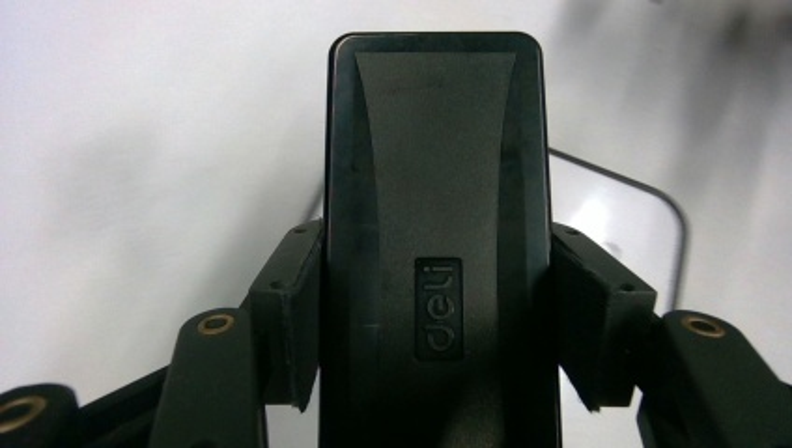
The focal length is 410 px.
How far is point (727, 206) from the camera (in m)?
0.197
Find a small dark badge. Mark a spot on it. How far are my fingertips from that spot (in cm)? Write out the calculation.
Where the fingertips would meet: at (430, 251), depth ≈ 11.4 cm
Small dark badge: at (438, 271), depth ≈ 7.7 cm
Ahead = object depth - fingertip depth = 7.7 - 11.4 = -3.7 cm
Right of the fingertips ≈ -0.2 cm
Down from the fingertips ≈ 0.2 cm
Distance = √(ahead² + right² + down²) = √((-3.7)² + (-0.2)² + 0.2²) = 3.7 cm
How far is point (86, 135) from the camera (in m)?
0.193
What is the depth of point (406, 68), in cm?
8.3
